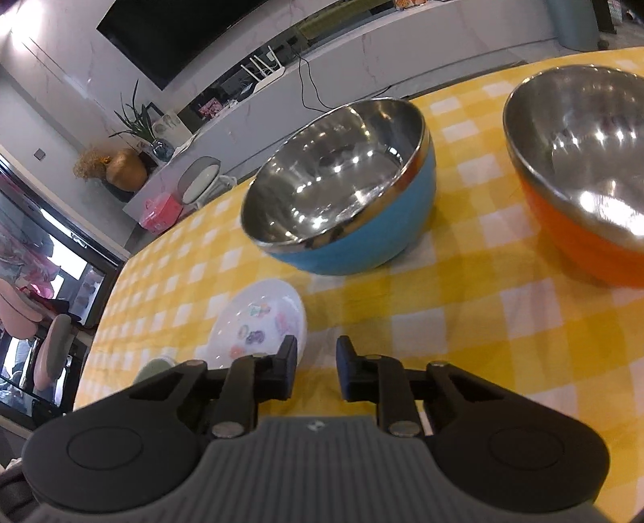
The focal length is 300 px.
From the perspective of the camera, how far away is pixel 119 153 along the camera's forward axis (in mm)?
1777

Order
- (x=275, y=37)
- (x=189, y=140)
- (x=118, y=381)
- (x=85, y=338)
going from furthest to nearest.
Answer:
(x=189, y=140) → (x=85, y=338) → (x=275, y=37) → (x=118, y=381)

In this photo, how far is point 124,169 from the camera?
178.7cm

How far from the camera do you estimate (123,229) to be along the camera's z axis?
7.382ft

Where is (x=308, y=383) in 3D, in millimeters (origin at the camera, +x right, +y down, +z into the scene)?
(-6, 67, 173)

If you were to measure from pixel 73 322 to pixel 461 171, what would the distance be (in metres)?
1.843

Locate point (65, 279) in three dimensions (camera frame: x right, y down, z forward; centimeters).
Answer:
(-261.2, 8.3, 230.2)

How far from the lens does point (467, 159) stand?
0.629 ft

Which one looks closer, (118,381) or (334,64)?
(118,381)

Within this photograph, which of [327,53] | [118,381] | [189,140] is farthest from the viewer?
[189,140]

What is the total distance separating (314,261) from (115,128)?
2356mm

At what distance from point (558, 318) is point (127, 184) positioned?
243.8 centimetres

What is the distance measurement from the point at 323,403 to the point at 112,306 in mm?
535

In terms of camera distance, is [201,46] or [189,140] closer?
[201,46]

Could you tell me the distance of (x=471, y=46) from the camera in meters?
0.917

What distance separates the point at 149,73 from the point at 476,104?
182.3 cm

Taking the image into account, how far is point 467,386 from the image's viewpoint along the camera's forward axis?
71mm

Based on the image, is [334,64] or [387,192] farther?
[334,64]

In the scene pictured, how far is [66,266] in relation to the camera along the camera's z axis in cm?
228.5

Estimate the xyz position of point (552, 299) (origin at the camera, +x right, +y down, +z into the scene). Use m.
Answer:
(0.115, 0.014, 0.115)

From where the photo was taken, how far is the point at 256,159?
1539mm

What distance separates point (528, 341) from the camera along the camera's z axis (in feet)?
0.376

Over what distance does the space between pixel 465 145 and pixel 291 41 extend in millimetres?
1499
